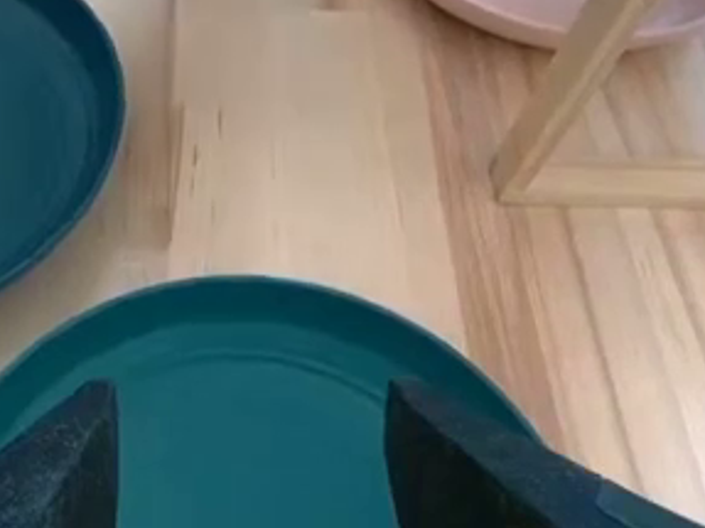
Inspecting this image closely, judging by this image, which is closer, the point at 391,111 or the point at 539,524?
the point at 539,524

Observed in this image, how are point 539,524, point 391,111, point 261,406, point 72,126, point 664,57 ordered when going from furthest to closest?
point 664,57 > point 391,111 > point 72,126 > point 261,406 > point 539,524

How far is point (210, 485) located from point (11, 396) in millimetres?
69

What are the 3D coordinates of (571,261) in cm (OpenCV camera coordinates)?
(8.4, -0.1, 34.1)

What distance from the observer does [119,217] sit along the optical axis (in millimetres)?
305

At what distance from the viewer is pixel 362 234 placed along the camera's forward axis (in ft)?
1.070

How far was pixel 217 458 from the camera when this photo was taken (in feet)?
0.841

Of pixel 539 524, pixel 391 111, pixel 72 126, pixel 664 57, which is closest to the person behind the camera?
pixel 539 524

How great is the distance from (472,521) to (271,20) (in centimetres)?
33.1

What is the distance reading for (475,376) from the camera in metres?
0.270

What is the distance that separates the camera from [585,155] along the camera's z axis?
0.372 meters

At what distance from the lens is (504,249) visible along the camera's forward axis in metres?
0.337

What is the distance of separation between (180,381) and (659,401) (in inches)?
6.84

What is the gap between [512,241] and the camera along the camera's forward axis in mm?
340

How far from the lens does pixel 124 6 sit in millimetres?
366

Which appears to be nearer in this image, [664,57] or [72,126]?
[72,126]

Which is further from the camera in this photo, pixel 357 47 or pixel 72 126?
pixel 357 47

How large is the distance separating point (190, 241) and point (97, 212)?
0.129 ft

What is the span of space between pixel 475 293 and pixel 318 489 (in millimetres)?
105

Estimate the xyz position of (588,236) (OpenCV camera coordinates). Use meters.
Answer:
(0.092, -0.011, 0.349)

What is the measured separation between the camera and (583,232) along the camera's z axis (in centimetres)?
35.0

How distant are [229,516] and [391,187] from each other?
0.154 m

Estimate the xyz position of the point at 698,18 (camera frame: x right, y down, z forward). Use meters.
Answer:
(0.153, -0.111, 0.402)
